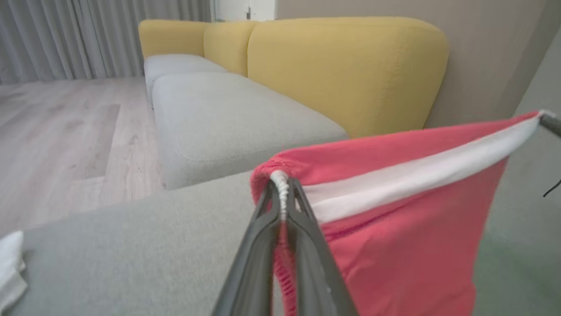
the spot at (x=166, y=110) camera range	77.9 centimeters.
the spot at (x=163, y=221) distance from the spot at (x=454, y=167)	31.0 centimeters.
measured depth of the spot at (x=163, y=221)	27.7 centimeters.
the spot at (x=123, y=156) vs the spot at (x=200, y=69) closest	The spot at (x=123, y=156).
